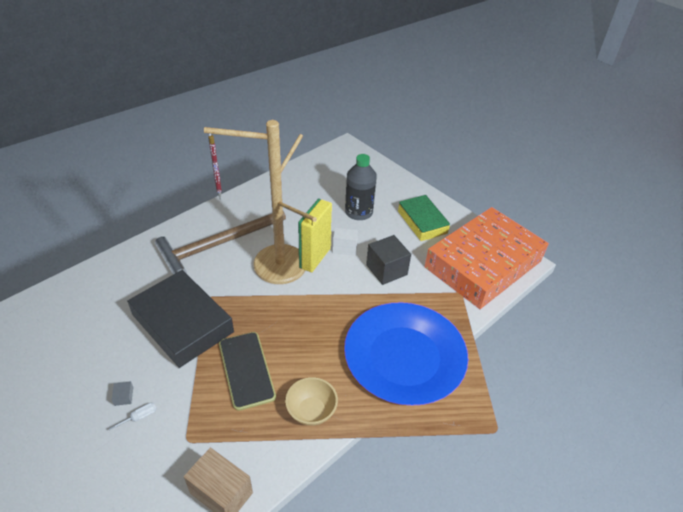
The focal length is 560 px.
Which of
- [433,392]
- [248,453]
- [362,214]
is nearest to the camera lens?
[248,453]

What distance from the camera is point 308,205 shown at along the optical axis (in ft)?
4.302

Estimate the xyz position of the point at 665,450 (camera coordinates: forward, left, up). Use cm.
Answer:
(178.8, -102.8, -61.9)

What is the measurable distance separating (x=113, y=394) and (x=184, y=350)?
0.131 meters

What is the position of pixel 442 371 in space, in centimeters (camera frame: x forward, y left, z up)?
(99.4, -17.8, -20.4)

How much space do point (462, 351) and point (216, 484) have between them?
1.558ft

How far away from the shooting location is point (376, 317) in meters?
1.065

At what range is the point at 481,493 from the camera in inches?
65.81

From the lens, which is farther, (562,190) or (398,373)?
(562,190)

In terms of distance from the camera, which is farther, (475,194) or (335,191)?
(475,194)

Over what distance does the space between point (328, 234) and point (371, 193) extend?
0.248 meters

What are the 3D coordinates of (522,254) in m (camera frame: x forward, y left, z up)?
(1.140, -0.365, 0.003)

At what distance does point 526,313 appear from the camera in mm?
2164

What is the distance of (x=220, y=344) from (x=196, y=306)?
82 mm

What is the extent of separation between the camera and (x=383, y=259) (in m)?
1.106

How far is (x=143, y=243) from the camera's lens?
120.3cm

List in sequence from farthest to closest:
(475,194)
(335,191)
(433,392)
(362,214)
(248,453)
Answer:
(475,194), (335,191), (362,214), (433,392), (248,453)

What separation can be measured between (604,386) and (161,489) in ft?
5.310

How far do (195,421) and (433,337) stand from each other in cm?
44.5

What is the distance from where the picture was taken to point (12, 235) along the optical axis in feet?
7.744

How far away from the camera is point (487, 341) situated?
2063 millimetres

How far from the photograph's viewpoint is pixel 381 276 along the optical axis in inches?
44.61

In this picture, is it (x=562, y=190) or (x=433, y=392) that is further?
(x=562, y=190)
